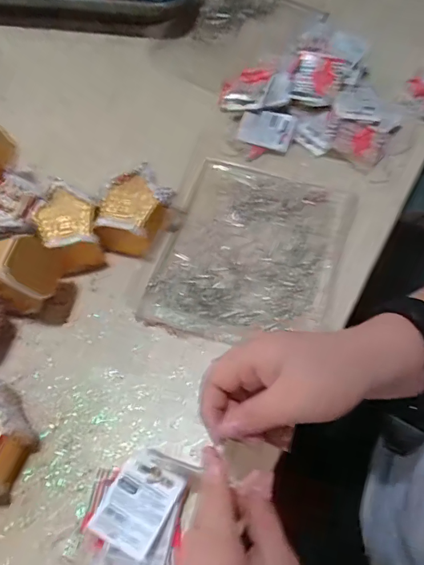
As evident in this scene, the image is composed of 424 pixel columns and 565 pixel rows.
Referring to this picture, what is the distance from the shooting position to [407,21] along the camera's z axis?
0.608 meters

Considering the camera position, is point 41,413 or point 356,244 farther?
point 356,244

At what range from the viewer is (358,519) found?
414mm

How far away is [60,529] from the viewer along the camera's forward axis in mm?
327

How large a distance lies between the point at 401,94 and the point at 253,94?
0.586 feet

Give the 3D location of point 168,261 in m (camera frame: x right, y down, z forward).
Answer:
(-0.042, -0.020, 0.442)

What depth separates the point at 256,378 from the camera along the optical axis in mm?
275

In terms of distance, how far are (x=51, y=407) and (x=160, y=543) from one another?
0.140m

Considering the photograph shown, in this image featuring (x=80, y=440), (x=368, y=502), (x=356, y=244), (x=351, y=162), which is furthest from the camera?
(x=351, y=162)

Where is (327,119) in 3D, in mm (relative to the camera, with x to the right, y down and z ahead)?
(130, -182, 504)

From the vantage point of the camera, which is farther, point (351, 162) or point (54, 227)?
point (351, 162)

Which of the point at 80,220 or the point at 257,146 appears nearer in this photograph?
the point at 80,220

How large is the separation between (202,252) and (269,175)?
12.0cm

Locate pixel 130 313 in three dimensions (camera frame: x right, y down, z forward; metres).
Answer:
(-0.075, 0.029, 0.415)

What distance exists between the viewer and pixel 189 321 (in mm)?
409

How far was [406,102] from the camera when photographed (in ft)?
1.724

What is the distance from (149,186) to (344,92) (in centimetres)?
26.6

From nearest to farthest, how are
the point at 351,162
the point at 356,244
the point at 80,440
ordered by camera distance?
the point at 80,440
the point at 356,244
the point at 351,162

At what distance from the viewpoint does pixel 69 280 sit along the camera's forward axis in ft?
1.434

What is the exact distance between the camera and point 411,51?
0.622 meters

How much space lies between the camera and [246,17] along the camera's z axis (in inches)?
24.88

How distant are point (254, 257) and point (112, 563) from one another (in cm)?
27.9

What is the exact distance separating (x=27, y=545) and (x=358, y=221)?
1.330ft
